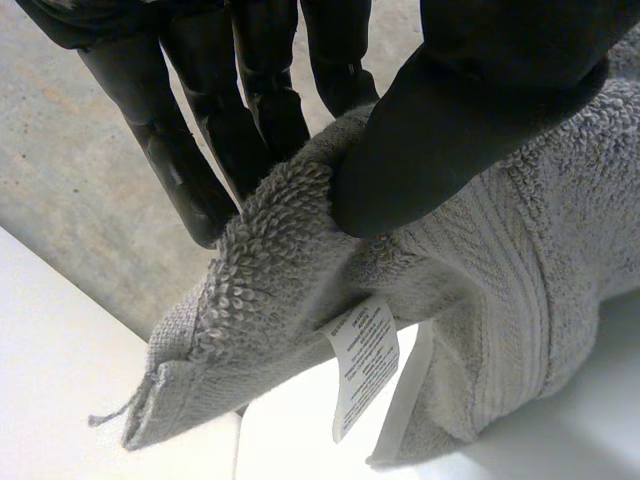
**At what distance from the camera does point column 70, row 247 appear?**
Approx. 65.9 centimetres

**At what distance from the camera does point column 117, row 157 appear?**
Approx. 65.1 centimetres

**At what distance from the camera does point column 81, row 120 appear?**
Approx. 63.8 centimetres

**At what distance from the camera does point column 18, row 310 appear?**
Approx. 52.4 centimetres

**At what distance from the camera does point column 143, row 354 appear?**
Approx. 64.8 centimetres

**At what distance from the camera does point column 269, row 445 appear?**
Approx. 54.6 centimetres

